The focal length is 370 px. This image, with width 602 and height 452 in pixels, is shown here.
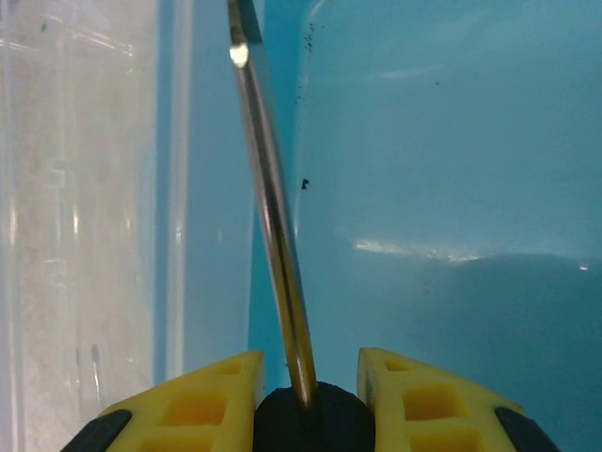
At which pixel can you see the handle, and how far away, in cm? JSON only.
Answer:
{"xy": [310, 422], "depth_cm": 7.3}

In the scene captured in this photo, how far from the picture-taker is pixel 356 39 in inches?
6.21

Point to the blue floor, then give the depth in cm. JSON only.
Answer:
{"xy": [451, 141], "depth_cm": 13.5}

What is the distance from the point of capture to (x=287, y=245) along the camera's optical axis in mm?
69

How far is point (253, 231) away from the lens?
20.4 centimetres

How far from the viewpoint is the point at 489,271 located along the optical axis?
0.427 feet

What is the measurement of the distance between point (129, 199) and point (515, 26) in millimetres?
271

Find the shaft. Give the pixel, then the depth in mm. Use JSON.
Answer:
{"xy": [274, 217], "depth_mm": 67}

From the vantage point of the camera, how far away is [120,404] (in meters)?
0.066

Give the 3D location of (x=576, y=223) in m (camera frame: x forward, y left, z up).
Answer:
(0.114, -0.086, 0.002)

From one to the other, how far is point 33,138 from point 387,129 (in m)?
0.452

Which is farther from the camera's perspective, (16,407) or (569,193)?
(16,407)

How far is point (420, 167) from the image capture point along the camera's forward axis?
143mm

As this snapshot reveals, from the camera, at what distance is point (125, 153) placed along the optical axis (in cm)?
29.1

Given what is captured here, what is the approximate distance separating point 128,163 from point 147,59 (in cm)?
7.8

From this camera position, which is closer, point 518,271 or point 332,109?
point 518,271

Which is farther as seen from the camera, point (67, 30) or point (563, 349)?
point (67, 30)

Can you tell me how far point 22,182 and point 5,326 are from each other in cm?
24.9

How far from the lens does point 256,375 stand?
3.24 inches

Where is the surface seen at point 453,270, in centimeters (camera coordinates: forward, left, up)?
(13.8, -5.7, -1.5)
